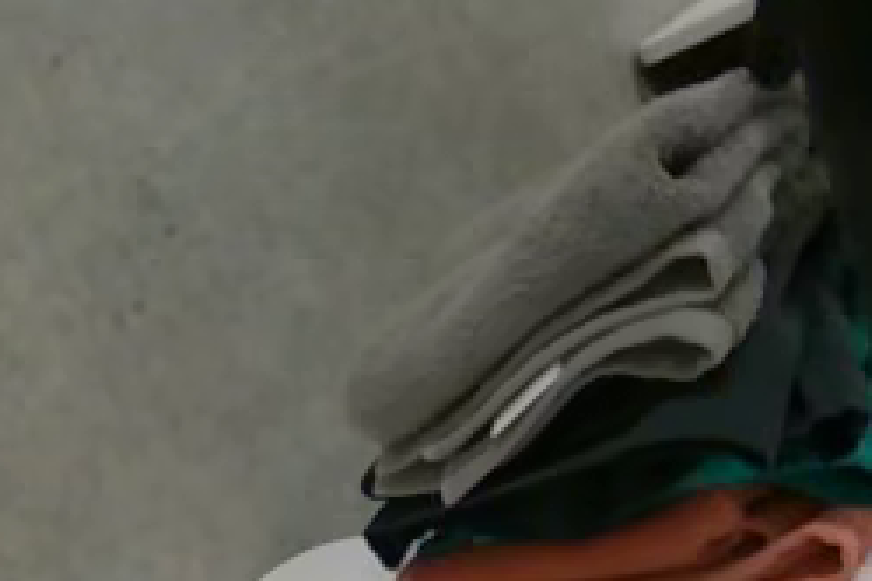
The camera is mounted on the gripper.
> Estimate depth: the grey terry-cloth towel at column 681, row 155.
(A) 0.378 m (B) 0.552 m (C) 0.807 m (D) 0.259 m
B
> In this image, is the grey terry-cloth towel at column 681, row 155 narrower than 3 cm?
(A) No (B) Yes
A
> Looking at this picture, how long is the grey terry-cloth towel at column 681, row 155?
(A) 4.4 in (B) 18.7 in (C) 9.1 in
C
